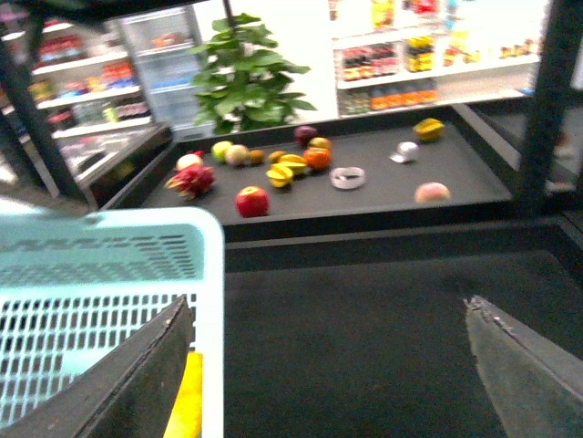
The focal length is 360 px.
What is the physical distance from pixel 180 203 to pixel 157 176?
24.9cm

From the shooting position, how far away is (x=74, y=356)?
1.554 ft

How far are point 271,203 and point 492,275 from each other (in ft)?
2.087

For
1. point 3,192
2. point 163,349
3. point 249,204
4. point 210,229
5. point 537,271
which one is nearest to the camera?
point 163,349

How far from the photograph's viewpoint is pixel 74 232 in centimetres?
36.3

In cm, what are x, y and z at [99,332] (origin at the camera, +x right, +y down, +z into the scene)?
(-26.4, 14.9, 49.3)

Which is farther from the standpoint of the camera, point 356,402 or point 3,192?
point 356,402

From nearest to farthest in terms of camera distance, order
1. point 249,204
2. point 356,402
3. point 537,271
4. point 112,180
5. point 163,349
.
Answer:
point 163,349 → point 356,402 → point 537,271 → point 249,204 → point 112,180

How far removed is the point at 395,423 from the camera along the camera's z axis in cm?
51.2

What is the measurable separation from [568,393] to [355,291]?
0.679 m

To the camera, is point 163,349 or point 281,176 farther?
point 281,176

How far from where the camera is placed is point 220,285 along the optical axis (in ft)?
1.136

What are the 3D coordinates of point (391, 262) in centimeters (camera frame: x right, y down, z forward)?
(21.3, 8.4, 78.2)

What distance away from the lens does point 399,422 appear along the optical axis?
0.513m

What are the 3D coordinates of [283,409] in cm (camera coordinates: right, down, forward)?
(-1.3, 28.7, 55.7)

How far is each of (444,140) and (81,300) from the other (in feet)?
4.019

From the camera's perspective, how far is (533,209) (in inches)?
29.34

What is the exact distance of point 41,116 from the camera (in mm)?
781

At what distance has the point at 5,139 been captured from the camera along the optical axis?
766 millimetres

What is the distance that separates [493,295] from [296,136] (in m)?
1.007

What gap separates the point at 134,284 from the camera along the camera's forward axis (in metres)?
0.497

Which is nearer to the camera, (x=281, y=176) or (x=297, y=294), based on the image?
(x=297, y=294)

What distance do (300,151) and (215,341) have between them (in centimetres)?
118.6
